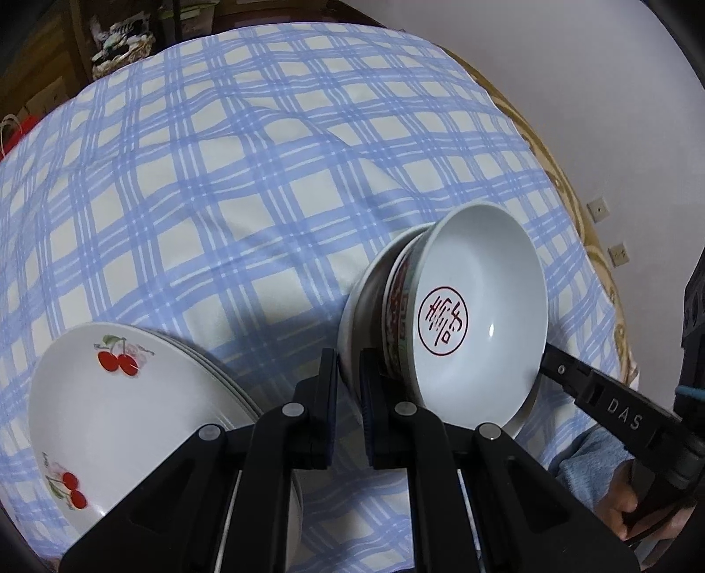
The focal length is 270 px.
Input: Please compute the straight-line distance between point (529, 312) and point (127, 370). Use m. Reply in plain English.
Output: Between point (529, 312) and point (127, 370), the distance is 0.241 meters.
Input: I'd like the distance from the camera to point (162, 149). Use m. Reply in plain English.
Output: Seen from the camera, point (162, 149) lies at a depth of 0.144 meters.
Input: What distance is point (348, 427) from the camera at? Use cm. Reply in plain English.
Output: From where the picture was taken, point (348, 427) is about 14.5 centimeters away.
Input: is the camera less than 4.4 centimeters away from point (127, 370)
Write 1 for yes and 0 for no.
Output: 0
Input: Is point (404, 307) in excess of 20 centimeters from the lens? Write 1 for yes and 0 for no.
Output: 0
